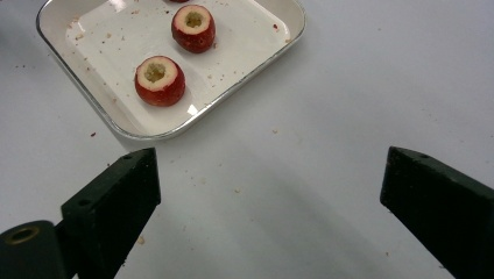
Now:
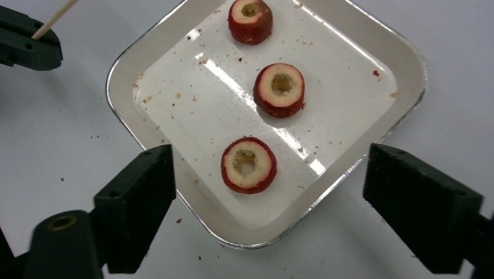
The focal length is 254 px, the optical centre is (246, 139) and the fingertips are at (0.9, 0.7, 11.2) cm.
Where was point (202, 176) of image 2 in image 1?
[120, 96]
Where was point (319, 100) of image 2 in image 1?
[229, 43]
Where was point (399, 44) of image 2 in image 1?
[288, 1]
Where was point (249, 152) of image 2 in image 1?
[160, 65]
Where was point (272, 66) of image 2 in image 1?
[187, 6]
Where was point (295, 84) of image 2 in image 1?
[204, 19]
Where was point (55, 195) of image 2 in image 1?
out of view
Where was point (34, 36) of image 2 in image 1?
out of view
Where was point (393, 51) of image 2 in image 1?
[285, 8]
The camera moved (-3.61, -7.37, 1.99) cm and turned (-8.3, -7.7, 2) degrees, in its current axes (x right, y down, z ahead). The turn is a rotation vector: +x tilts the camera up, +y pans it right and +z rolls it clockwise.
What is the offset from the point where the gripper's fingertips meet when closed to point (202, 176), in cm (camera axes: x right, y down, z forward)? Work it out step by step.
In image 1: (120, 96)
Lens distortion: small
Corrected for the turn = (120, 96) rotated by (8.3, 7.7, -2) degrees = (155, 64)
Shift in y = 64 - 176 = -112 px
Pixels from centre = 64 - 139 = -75 px
Depth = (focal length * move down - pixels from centre * move ahead) / shift = (254 * (-7.37) - (-75) * 1.99) / (-112) = (-1871.98 - (-149.25)) / (-112) = -1722.73 / (-112) = 15.4 cm
Right of the camera = (x - centre x) * depth / focal length = (202 - 246) * 15.4 / 254 = -2.7 cm
Down from the camera = (y - centre y) * depth / focal length = (176 - 139) * 15.4 / 254 = 2.2 cm
Offset = (right, down, depth) - fingertips = (-2.7, 2.2, 15.4) - (0.9, 0.7, 11.2) = (-3.6, 1.5, 4.2) cm
Is that point where the fingertips would close? no
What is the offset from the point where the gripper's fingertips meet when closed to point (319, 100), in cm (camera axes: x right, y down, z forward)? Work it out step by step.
In image 1: (229, 43)
Lens distortion: small
Corrected for the turn = (229, 43) rotated by (8.3, 7.7, -2) degrees = (259, -2)
Shift in y = -2 - 100 = -102 px
Pixels from centre = -2 - 139 = -141 px
Depth = (focal length * move down - pixels from centre * move ahead) / shift = (254 * (-7.37) - (-141) * 1.99) / (-102) = (-1871.98 - (-280.59)) / (-102) = -1591.39 / (-102) = 15.6 cm
Right of the camera = (x - centre x) * depth / focal length = (319 - 246) * 15.6 / 254 = 4.5 cm
Down from the camera = (y - centre y) * depth / focal length = (100 - 139) * 15.6 / 254 = -2.4 cm
Offset = (right, down, depth) - fingertips = (4.5, -2.4, 15.6) - (0.9, 0.7, 11.2) = (3.6, -3.1, 4.4) cm
Is that point where the fingertips would close? no
